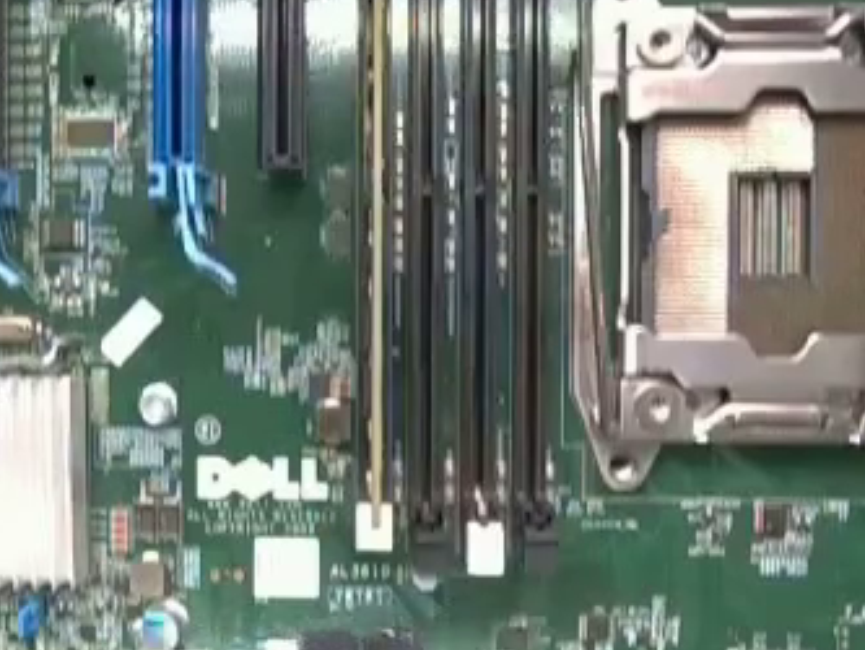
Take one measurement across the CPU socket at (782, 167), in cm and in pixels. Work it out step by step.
Physical size ~ 8.4 cm
Edges: (780, 442), (784, 7)
Apparent size = sqrt((784 - 780)**2 + (442 - 7)**2) = 435 px
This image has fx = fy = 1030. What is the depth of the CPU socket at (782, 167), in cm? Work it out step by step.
Depth = focal length * physical size / apparent size = 1030 * 8.4 / 435 = 19.9 cm
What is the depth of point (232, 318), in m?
0.208
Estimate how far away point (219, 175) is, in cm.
20.8
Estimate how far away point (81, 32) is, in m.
0.209
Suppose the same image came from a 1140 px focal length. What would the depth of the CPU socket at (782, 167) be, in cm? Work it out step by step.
Depth = focal length * physical size / apparent size = 1140 * 8.4 / 435 = 22.0 cm
